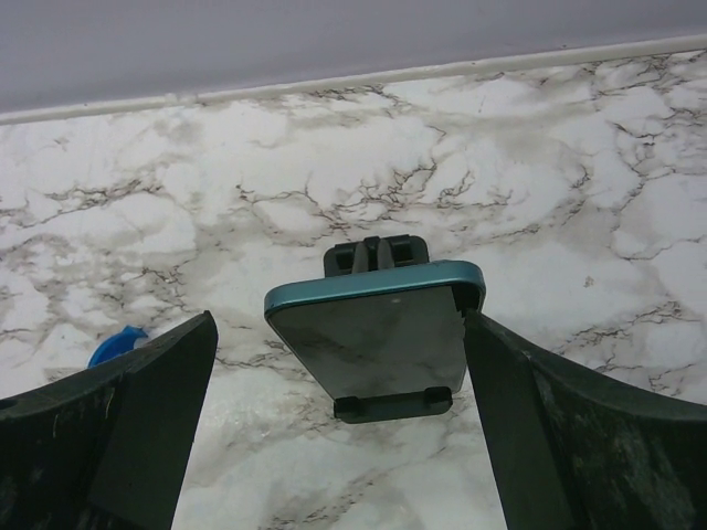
> Is the gripper more to the left than the small black folding stand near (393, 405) is?
1. No
2. Yes
2.
> How far forward is the small black folding stand, measured from the fingertips along where the gripper points?
1. 0.094 m
2. 0.020 m
3. 0.044 m
4. 0.202 m
2.
> Estimate the distance between the camera and the teal-edged phone.
1. 0.225 m
2. 0.154 m
2.
